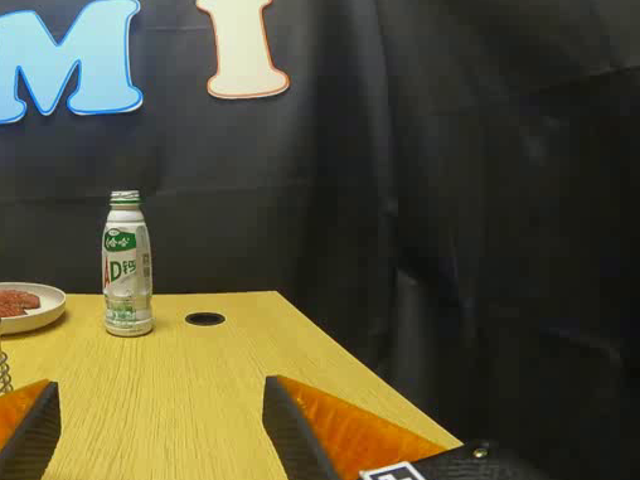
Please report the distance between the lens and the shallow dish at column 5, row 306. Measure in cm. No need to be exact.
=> about 43cm
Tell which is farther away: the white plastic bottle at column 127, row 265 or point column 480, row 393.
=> point column 480, row 393
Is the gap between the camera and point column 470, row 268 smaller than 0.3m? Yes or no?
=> no
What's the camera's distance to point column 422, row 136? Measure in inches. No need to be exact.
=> about 31in
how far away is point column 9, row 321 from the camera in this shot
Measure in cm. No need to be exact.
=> about 37cm
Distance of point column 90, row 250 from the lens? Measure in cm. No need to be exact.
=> about 67cm
